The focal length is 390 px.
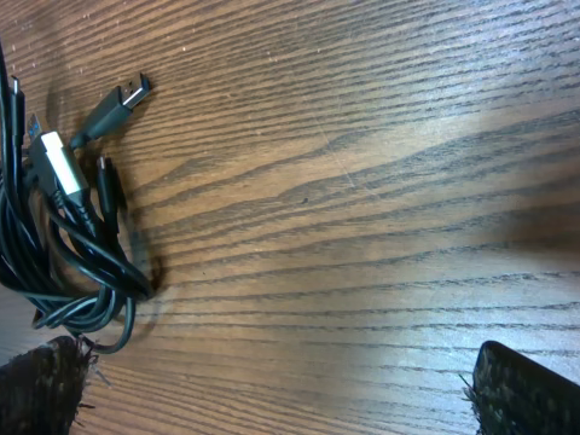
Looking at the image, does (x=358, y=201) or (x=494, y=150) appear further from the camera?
(x=358, y=201)

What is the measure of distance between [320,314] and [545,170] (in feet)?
0.32

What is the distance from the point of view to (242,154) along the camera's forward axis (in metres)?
0.16

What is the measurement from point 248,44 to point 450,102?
0.08 meters

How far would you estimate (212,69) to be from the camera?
0.530ft

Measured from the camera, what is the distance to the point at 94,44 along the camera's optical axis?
0.623 ft

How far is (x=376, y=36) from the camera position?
0.422ft

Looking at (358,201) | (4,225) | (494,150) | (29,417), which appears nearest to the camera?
(29,417)

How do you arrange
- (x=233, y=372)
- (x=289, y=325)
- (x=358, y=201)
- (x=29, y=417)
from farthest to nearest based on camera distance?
(x=233, y=372) > (x=289, y=325) > (x=358, y=201) > (x=29, y=417)

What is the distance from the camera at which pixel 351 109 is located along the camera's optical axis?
138 millimetres

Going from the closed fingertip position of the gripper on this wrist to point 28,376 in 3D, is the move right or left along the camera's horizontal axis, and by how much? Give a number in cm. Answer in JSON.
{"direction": "left", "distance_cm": 4.7}

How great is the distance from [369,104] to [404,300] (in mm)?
72

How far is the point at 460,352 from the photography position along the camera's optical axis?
0.14 meters

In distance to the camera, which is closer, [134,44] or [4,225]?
[134,44]

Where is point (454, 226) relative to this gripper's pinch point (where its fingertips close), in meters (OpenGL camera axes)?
(0.056, 0.031, -0.036)

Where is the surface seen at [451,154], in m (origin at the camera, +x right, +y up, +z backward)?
(0.052, 0.020, -0.126)

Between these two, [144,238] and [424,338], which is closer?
[424,338]

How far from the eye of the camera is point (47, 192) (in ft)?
0.63

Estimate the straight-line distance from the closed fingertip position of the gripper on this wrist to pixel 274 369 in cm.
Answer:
9.7

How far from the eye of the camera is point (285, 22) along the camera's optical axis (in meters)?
0.14

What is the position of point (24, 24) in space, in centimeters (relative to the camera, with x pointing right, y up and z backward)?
(-14.6, 10.6, -21.2)

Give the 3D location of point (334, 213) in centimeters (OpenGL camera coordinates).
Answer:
(1.7, 0.2, -15.1)

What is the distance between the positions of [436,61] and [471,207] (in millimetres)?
48

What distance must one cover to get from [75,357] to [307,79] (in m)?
0.11

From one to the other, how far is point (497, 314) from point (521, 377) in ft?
0.20

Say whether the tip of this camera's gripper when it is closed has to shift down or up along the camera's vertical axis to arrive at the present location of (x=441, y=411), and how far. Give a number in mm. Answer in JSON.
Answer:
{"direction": "down", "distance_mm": 40}

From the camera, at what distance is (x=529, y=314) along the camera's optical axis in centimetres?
12.7
